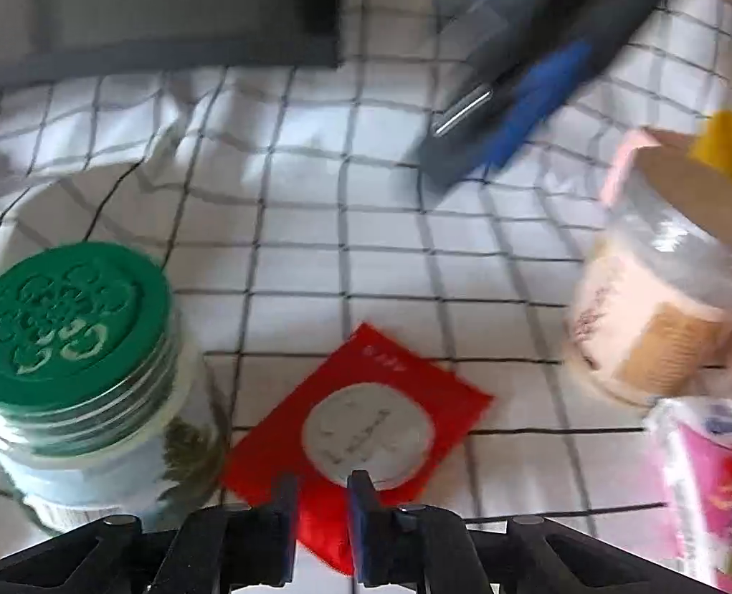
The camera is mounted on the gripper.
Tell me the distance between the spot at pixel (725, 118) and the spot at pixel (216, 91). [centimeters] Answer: about 32.8 centimetres
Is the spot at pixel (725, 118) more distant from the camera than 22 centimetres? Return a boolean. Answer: true
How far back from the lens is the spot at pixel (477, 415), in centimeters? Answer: about 21.0 centimetres
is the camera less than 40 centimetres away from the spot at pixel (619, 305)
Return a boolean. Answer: true
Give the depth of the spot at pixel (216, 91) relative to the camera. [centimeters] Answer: about 32.1 centimetres
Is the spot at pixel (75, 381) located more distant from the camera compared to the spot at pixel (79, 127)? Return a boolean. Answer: false
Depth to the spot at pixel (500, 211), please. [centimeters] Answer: about 33.0 centimetres
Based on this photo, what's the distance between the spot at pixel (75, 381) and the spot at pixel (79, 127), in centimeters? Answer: about 26.9 centimetres
